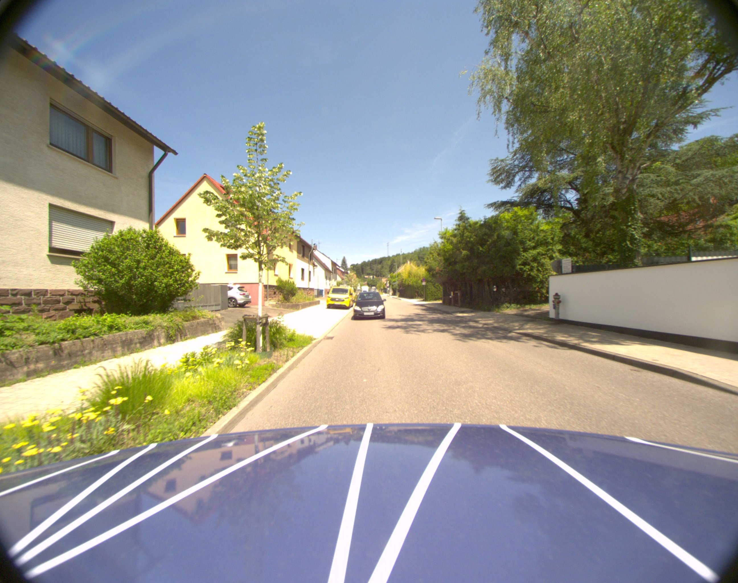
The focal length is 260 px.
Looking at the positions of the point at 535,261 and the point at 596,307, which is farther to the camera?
the point at 535,261

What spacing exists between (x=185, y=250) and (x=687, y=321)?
2603cm

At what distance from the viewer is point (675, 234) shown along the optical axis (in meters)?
15.1

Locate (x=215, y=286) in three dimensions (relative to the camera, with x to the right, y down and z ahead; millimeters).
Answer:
(-10073, -536, 16854)

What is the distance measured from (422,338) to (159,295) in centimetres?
810

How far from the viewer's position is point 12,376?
4.05m

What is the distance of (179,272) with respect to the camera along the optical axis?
7.96 m

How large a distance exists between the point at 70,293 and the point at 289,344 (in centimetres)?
632

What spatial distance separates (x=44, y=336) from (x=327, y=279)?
148 feet

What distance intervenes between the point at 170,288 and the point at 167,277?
0.79 meters

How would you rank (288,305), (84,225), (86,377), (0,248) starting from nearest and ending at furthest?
(86,377) < (0,248) < (84,225) < (288,305)

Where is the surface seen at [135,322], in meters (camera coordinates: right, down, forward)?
(-6.42, 0.78, 7.07)

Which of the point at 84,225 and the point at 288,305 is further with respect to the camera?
the point at 288,305

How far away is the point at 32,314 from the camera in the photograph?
5.98 m

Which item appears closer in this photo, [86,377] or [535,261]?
[86,377]

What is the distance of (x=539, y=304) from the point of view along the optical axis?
14513mm

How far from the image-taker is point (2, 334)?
14.0ft

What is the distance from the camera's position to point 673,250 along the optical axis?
13.8m

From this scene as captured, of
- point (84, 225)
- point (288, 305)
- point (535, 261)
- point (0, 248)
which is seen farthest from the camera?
point (288, 305)

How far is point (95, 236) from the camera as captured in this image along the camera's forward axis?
26.4 feet

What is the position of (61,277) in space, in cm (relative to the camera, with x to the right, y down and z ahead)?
(-843, -45, 708)

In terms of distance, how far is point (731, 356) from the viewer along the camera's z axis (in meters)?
4.96

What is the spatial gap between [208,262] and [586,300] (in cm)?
2299
